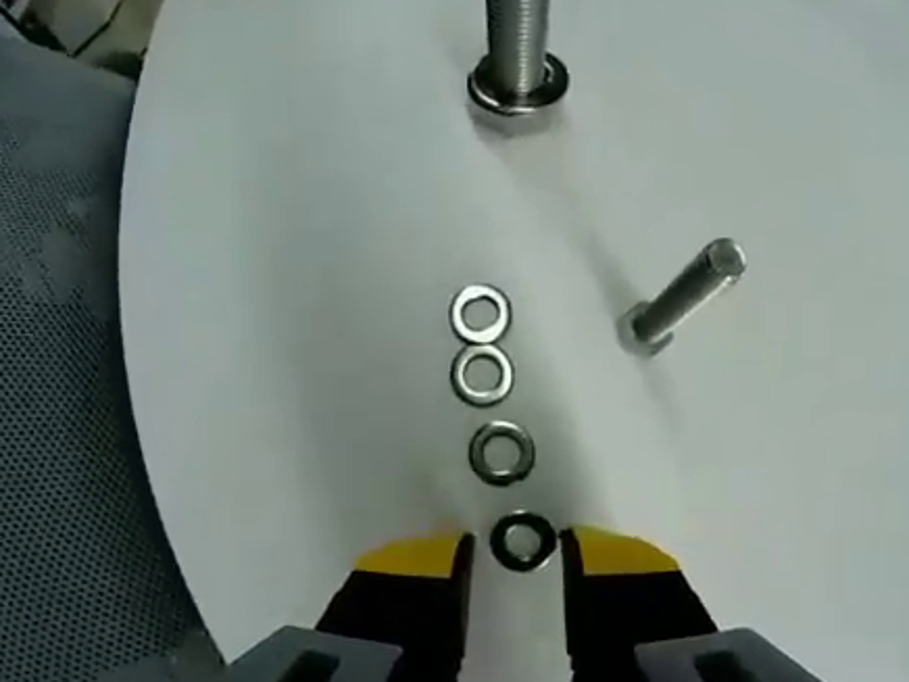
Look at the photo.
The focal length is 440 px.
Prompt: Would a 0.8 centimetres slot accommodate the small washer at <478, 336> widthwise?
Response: no

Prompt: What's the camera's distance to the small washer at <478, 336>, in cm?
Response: 13.7 centimetres

